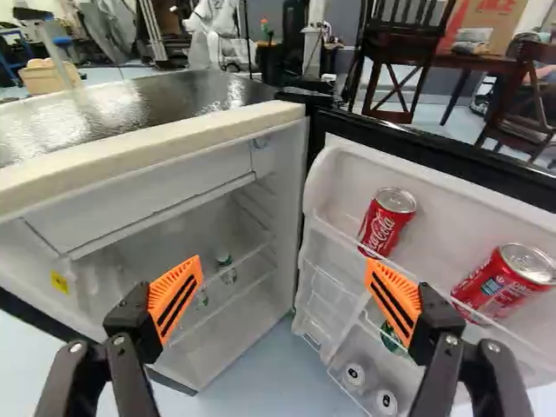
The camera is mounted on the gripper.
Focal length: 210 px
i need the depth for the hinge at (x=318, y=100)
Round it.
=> 32 cm
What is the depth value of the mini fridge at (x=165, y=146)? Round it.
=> 23 cm
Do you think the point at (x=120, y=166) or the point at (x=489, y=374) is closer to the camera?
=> the point at (x=489, y=374)
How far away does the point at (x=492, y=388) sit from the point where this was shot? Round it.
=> 8 cm
